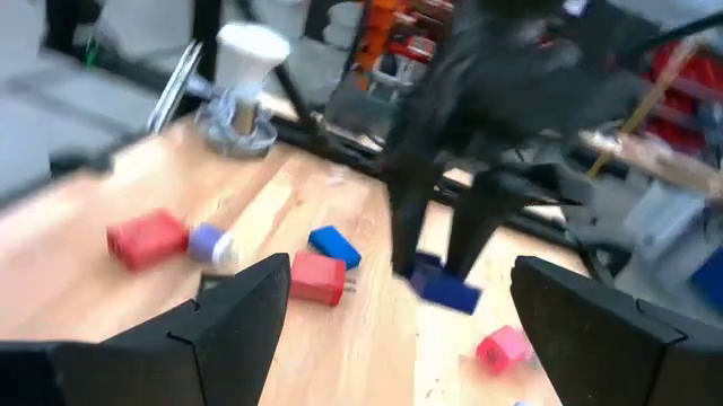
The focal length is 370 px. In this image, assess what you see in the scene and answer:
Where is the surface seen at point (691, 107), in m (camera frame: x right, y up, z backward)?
(3.624, 1.087, -4.005)

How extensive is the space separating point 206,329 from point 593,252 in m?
0.713

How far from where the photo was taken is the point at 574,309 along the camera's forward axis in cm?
7.8

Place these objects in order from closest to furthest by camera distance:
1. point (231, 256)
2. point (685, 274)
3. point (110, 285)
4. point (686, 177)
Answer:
point (110, 285) < point (231, 256) < point (686, 177) < point (685, 274)

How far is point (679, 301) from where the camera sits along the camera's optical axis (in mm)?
2422

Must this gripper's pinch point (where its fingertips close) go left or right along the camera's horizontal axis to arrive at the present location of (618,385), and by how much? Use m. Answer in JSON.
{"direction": "right", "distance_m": 0.036}

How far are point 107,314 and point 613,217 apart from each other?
3.778m

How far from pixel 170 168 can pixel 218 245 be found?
7.04 inches

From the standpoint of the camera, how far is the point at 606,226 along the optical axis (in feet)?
9.942

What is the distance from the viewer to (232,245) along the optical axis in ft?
1.213

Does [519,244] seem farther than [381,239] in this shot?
Yes

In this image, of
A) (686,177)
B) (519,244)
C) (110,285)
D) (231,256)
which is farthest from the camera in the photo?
(686,177)

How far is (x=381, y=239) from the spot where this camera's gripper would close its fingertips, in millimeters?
386

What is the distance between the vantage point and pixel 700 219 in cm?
247.1

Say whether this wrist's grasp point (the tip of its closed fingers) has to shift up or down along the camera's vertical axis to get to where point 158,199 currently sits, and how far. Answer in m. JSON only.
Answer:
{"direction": "up", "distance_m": 0.026}

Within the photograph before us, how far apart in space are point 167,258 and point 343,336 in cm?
18.6

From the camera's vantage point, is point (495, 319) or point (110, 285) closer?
point (110, 285)

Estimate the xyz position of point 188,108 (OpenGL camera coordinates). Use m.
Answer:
(-0.286, 0.158, -0.591)

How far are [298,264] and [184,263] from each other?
0.111 metres

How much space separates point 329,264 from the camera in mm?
384

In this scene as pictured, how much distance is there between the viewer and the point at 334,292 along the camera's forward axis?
36.3cm

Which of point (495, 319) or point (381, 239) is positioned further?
point (381, 239)

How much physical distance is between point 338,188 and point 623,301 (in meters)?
0.498

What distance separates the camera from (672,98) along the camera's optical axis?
405.5 cm

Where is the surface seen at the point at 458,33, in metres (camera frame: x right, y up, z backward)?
(0.053, 0.097, -0.204)

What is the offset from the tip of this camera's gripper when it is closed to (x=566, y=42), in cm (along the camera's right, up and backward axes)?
(8.0, 9.2, -5.4)

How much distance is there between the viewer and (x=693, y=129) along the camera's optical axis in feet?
13.290
